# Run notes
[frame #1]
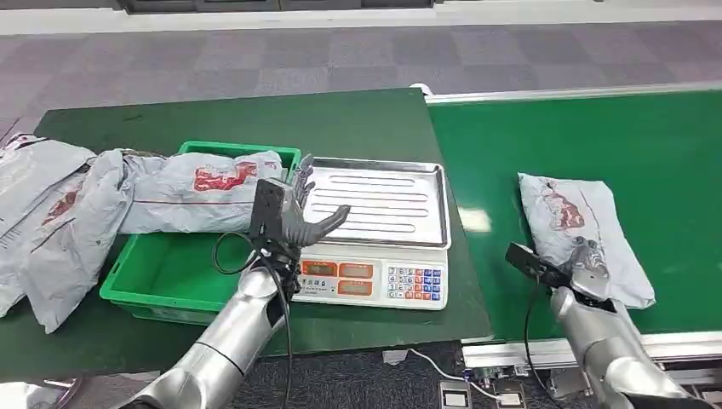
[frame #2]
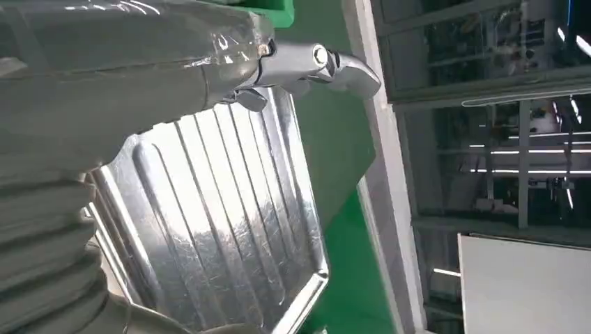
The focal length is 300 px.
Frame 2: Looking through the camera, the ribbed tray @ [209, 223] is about 263 mm away.
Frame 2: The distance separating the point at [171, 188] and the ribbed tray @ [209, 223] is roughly 47 mm.
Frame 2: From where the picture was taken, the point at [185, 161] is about 246 mm away.
